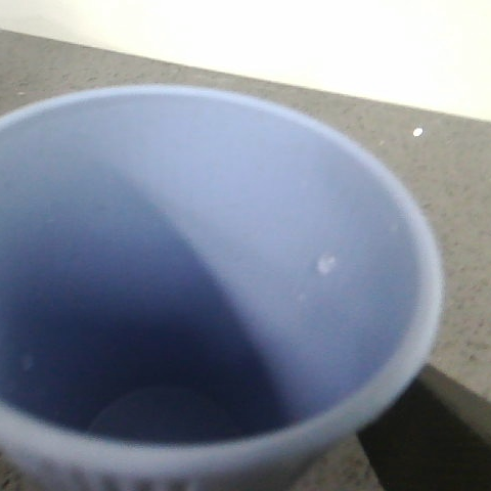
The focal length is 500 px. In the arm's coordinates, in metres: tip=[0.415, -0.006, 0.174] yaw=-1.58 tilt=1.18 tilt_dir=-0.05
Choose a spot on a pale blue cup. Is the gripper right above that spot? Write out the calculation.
Pale blue cup: at (157, 277)
Spot straight below the gripper: (169, 463)
Offset right in the image ≈ -0.007 m
Offset up in the image ≈ 0.027 m
Image right, in the arm's axes = (cos(yaw), sin(yaw)) = (cos(-1.58), sin(-1.58)) = (-0.009, -1.000)
Image up, in the arm's axes = (-sin(yaw), cos(yaw)) = (1.000, -0.009)
Move = offset right × image right + offset up × image up = -0.007 × (-0.009, -1.000) + 0.027 × (1.000, -0.009) = (0.027, 0.007) m
Target = tip + move = (0.415, -0.006) + (0.027, 0.007) = (0.442, 0.001) m
Length of the move = √(0.027² + 0.007²) = 0.028 m
Lined up (within 0.02 m)? 0.028 ≥ 0.02, so no
